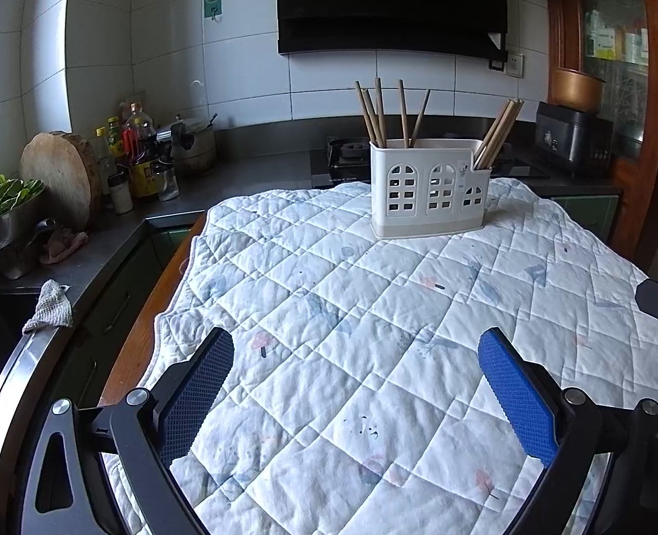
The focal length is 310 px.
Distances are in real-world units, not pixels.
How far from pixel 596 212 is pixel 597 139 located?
0.857 ft

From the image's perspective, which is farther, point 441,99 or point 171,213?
point 441,99

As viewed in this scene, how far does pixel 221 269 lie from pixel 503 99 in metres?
1.314

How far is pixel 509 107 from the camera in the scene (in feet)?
1.055

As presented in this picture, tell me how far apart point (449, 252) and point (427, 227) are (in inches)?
2.39

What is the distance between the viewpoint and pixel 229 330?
1.106ft

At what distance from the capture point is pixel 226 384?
0.894 ft

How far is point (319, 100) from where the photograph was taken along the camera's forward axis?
1050mm

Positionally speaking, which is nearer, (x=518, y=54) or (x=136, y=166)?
(x=136, y=166)

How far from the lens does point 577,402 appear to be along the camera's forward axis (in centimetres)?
5.6

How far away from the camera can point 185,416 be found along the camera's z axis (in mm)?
76

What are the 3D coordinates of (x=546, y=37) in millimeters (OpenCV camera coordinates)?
(982, -1041, 865)

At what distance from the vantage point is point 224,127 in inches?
42.30

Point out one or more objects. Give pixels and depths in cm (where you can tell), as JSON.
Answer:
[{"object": "round wooden board", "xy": [61, 176]}, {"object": "quilt", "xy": [403, 321], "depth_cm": 32.5}]

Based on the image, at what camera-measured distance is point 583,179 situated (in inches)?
30.41

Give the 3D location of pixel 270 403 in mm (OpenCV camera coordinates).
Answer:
(-53, 120, 255)

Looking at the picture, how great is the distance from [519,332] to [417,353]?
0.393 feet

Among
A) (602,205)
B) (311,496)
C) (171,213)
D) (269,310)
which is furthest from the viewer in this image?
(602,205)
